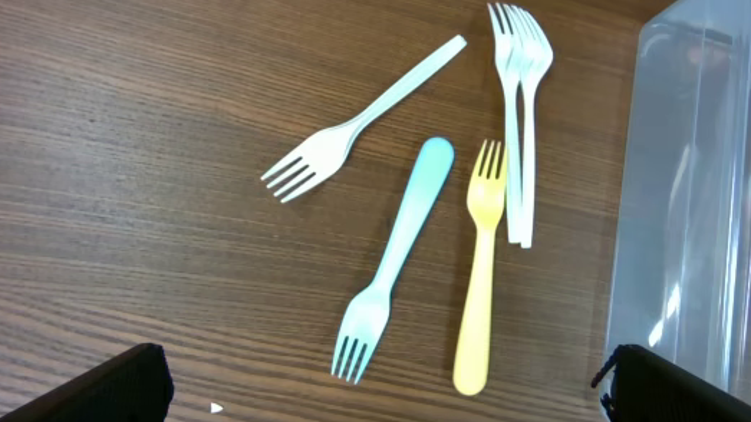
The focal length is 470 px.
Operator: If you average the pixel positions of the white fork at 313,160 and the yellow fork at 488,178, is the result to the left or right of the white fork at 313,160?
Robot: right
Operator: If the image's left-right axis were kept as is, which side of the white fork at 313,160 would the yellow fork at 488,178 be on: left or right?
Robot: right
